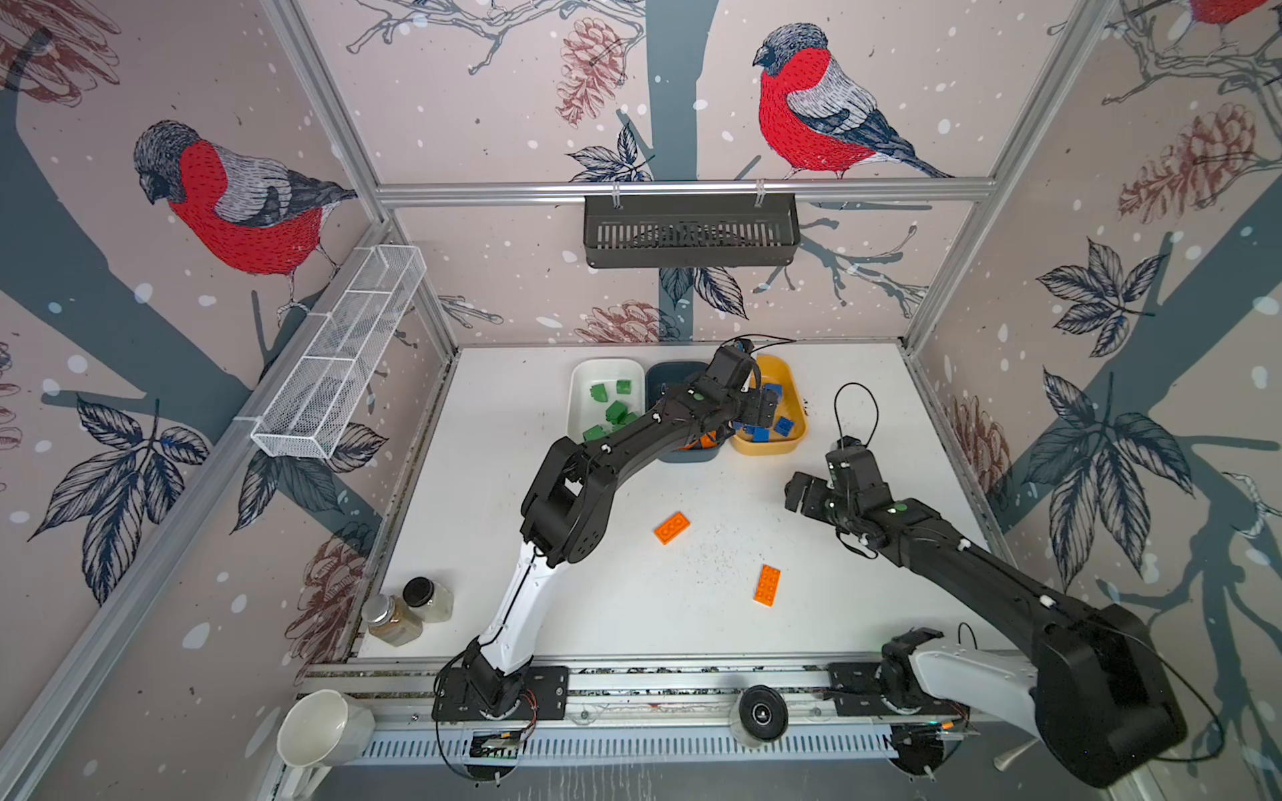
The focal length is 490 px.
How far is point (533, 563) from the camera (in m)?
0.589
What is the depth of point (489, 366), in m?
1.213
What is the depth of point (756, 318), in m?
1.228
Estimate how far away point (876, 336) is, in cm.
127.8
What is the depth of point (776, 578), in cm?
85.8
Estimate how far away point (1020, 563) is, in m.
0.923
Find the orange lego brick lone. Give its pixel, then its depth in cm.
(769, 578), 85.6 cm
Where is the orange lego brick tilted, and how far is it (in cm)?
(676, 524), 92.0 cm
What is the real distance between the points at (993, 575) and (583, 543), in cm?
43.6
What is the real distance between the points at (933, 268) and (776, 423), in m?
0.519
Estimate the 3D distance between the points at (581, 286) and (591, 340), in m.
0.163
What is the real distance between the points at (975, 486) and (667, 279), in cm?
81.1
